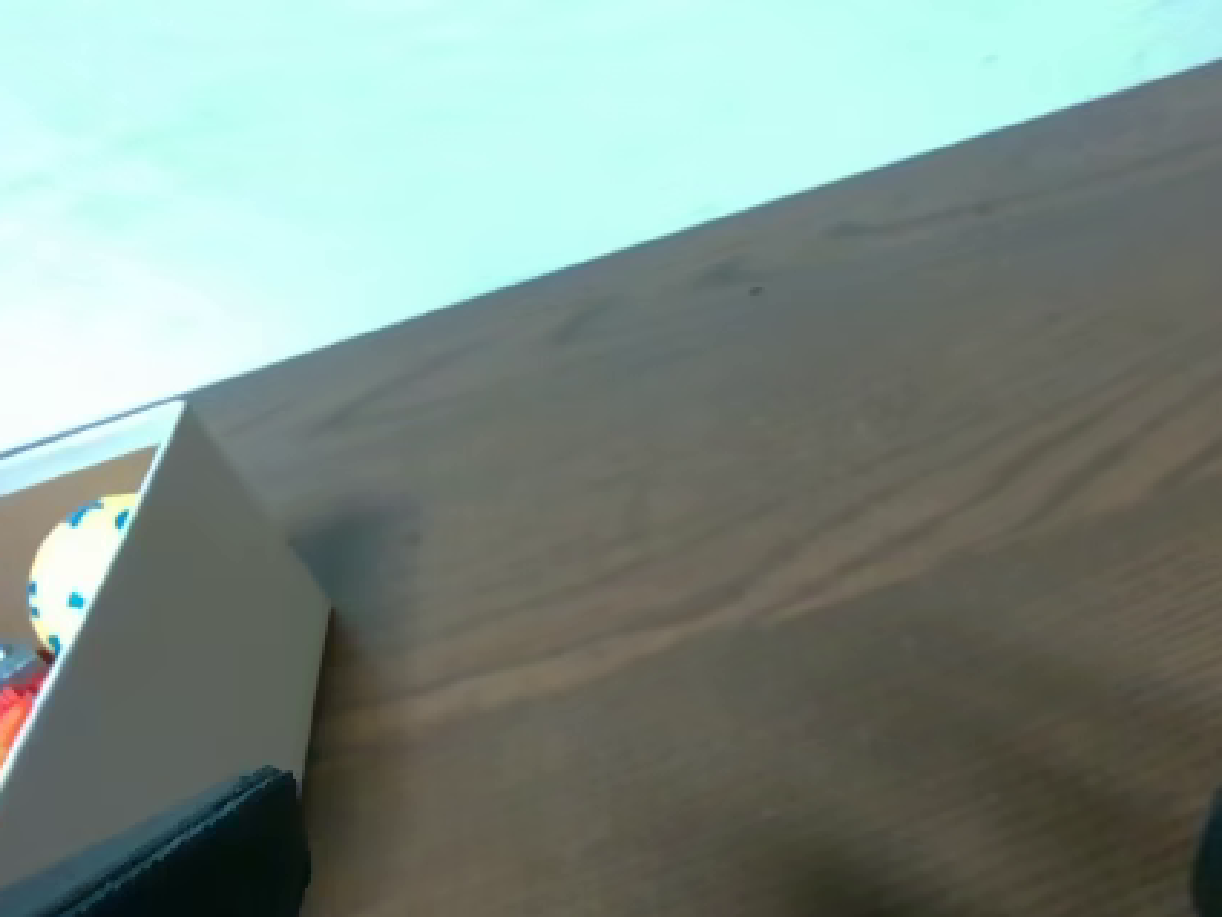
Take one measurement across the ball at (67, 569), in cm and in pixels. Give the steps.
True size ≈ 4.5 cm
Endpoints: (37, 633), (102, 499)
Size in pixels = √((102 - 37)² + (633 - 499)²) = 149 px
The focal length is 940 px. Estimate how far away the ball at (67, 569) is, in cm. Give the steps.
Depth = focal length × true size / size in pixels = 940 × 4.5 / 149 = 28.4 cm
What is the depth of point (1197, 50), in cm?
58.0
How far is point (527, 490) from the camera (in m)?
0.408
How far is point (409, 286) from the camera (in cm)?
56.6
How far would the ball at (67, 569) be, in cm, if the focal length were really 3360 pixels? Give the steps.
Depth = focal length × true size / size in pixels = 3360 × 4.5 / 149 = 101.5 cm
